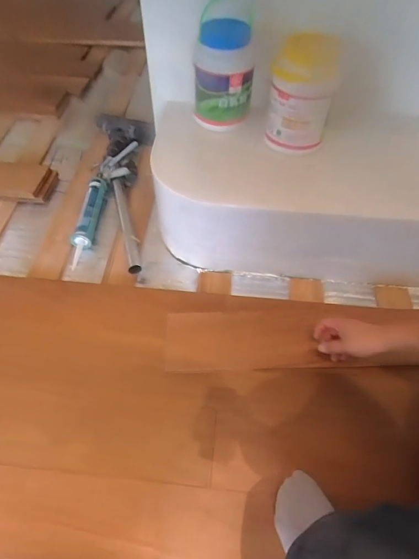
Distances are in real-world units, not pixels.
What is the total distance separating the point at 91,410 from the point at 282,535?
0.395m

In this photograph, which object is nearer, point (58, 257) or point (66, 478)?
point (66, 478)

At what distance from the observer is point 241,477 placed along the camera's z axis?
0.622m

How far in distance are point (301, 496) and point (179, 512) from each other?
207 millimetres

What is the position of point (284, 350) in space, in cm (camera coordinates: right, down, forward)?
(16.1, 15.3, 75.3)

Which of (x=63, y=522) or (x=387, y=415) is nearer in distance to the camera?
(x=63, y=522)

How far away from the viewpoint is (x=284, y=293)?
0.914 m

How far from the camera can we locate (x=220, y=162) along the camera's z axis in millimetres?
950

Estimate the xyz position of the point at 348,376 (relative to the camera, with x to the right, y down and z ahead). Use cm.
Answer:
(28.7, 20.1, 72.2)

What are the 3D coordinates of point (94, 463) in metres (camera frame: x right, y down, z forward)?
(-0.206, 0.331, 0.626)

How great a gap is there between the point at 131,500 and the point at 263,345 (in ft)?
1.249

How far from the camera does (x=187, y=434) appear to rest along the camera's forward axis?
66.1cm

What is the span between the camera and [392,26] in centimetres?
64.2

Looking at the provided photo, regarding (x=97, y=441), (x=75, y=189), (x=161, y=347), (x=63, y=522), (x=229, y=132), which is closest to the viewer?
(x=63, y=522)

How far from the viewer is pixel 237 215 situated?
758 millimetres

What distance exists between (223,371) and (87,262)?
0.491 metres

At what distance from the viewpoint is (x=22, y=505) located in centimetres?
58.9

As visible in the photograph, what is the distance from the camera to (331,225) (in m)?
0.763

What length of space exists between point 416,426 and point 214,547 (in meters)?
0.418

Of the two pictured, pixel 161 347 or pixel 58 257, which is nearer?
pixel 161 347

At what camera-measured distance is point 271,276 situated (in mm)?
919

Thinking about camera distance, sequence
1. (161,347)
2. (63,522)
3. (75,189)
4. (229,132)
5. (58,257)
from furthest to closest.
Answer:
(75,189)
(58,257)
(229,132)
(161,347)
(63,522)

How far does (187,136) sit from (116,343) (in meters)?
0.535
